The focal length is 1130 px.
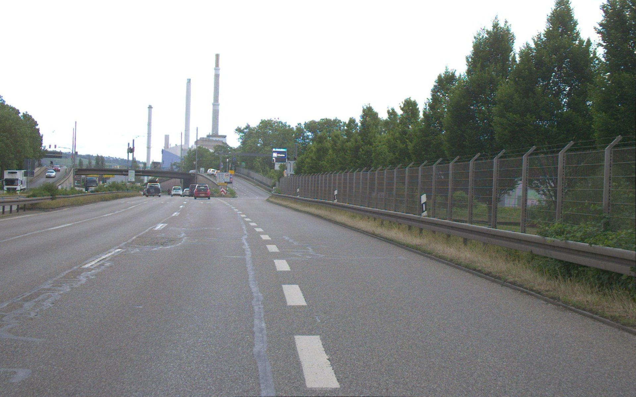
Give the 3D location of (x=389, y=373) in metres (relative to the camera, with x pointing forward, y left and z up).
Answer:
(9.19, -0.60, -1.44)

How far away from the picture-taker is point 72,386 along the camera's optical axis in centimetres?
841

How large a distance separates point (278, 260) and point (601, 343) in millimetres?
12499

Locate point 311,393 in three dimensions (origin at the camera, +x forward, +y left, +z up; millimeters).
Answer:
(8293, 31, -1448)

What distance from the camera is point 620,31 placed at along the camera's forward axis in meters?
22.8

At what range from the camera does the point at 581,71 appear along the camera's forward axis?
98.0 ft

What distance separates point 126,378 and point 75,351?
1.56 metres

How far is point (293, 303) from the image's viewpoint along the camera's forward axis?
48.7ft

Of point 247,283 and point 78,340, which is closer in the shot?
point 78,340

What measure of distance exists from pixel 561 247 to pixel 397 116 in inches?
1805

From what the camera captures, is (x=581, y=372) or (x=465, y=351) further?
(x=465, y=351)

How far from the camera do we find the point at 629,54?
884 inches

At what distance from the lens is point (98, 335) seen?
11.4 meters

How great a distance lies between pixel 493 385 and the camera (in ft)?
28.6

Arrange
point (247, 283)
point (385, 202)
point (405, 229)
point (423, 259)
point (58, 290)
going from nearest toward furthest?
point (58, 290) < point (247, 283) < point (423, 259) < point (405, 229) < point (385, 202)

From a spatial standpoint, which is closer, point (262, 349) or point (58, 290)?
point (262, 349)

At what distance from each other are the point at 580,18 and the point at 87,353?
76.1ft

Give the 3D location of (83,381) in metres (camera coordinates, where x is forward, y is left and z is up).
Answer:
(8.68, 1.78, -1.42)

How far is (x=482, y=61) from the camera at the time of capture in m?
38.6

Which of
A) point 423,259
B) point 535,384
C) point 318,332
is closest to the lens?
point 535,384

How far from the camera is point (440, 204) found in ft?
108

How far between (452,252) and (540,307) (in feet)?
30.9

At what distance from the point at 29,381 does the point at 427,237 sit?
21.0 metres
